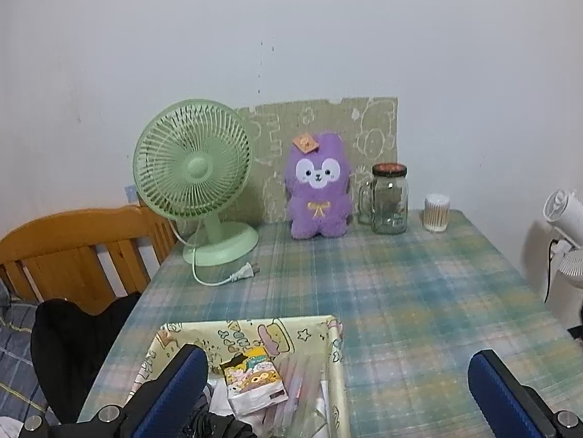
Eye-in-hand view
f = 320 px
In camera-relative terms, what left/right, up/down and forward/back movement carries the purple plush near (318, 194) to the position of the dark cloth near (220, 430)? Use inches. Left: 2.4 in, down: 10.7 in and back: 16.0 in.
What displacement of the wooden headboard near (72, 248), in camera-frame left/right, up/down and forward/back, would make it coincide with the purple plush near (318, 194)? Use inches. Right: 29.2 in, up: 3.9 in and back: 2.3 in.
To place the cartoon-print pack near (256, 378) at the wooden headboard near (72, 248), which direction across the image would it travel, left or right? Left.
Which way along the image's horizontal axis does the cotton-swab pot near (436, 212) need to go to meet the cartoon-print pack near (256, 378)? Reply with left or right. Left.
To be horizontally centred in the wrist-camera photo, does the green desk fan near (195, 171) need to move right or left? Right.
If the gripper fingers can only open to 2.7 in, is the purple plush near (318, 194) too wide to fit between them? Yes.
Compared to the cartoon-print pack near (256, 378), is the cotton-swab pot near (436, 212) down or up on screen? Up.
